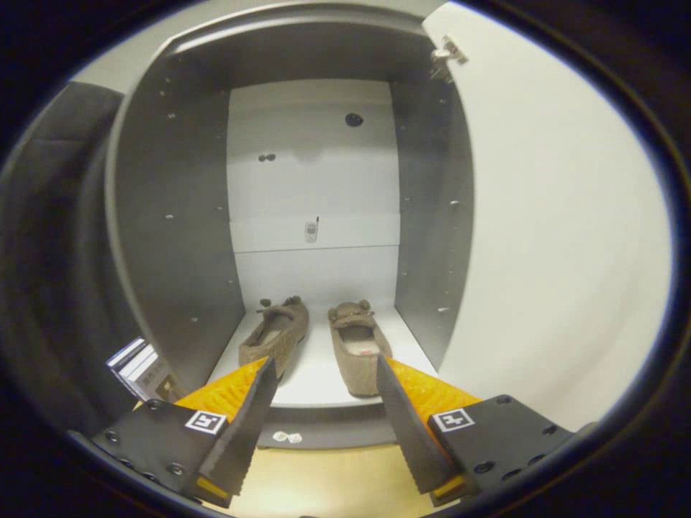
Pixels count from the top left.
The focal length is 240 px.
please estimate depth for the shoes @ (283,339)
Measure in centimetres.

Around 30.2cm

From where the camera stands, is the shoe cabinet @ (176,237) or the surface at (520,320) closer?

The surface at (520,320)

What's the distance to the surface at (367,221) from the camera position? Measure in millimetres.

Around 471mm

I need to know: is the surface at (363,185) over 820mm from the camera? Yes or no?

No

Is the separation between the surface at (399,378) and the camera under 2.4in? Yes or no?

No

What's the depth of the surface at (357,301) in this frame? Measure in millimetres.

Around 523mm

